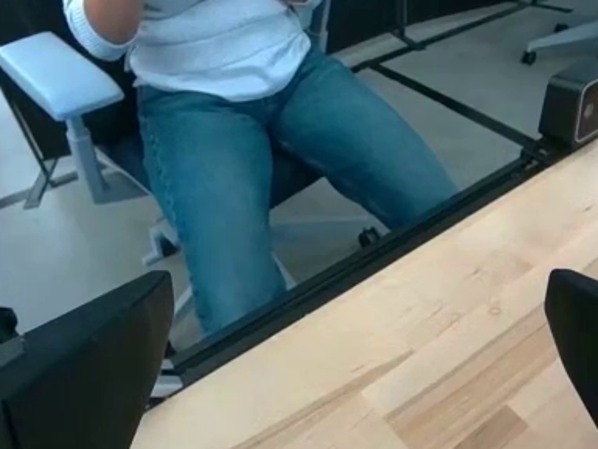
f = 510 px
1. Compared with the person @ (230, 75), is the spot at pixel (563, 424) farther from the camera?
nope
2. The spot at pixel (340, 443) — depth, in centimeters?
21.8 cm
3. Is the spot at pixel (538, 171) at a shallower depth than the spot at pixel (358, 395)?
nope
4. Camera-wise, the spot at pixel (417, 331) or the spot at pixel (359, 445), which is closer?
the spot at pixel (359, 445)
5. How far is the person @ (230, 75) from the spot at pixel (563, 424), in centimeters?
56.3 cm
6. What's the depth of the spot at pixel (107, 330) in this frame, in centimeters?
8.2 cm
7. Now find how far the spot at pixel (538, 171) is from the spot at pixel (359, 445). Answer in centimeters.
22.9 cm
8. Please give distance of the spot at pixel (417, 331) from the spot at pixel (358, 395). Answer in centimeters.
4.6 cm
